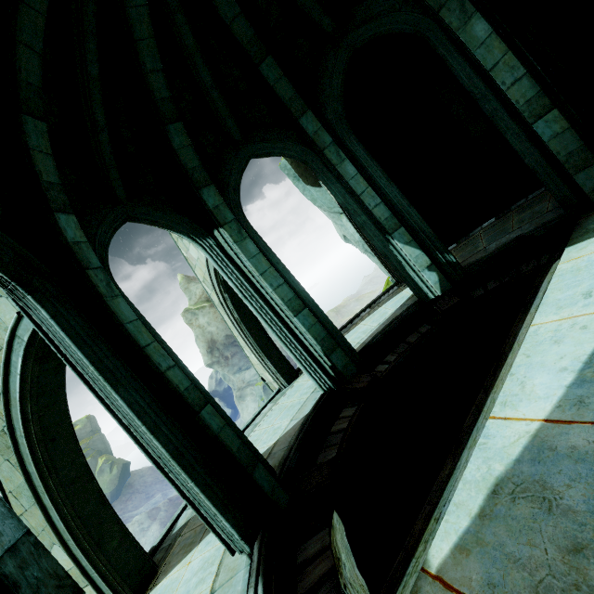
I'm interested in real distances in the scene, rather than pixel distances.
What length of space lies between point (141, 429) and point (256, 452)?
204 centimetres

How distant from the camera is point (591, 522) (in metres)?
1.95

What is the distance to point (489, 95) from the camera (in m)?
5.72

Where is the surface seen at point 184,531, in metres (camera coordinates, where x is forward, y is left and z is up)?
(6.14, 2.33, -4.85)

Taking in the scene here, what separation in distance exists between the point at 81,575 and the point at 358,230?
414 inches

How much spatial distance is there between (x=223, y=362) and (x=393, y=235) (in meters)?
47.0

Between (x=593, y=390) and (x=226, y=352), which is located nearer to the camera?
(x=593, y=390)

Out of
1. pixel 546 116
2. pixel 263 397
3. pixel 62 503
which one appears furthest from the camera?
pixel 263 397

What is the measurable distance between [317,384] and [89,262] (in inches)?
201

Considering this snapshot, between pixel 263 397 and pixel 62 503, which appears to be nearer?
pixel 62 503

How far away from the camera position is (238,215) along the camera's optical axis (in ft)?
23.7

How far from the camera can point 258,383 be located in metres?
41.2

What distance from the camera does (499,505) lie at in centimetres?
242

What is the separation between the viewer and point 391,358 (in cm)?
752

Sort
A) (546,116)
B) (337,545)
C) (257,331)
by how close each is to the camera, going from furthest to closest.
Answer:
(257,331) → (546,116) → (337,545)

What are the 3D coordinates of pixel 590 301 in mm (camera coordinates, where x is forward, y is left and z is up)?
(3623, -3583, -51)

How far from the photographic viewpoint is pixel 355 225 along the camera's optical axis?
33.9ft

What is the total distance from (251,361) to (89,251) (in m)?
7.50

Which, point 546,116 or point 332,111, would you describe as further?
point 332,111

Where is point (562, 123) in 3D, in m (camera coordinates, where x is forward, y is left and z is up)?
(5.13, -4.59, 2.99)

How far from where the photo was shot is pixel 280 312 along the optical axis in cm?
692

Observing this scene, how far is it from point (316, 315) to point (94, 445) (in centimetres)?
7243

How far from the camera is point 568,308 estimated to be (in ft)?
12.4
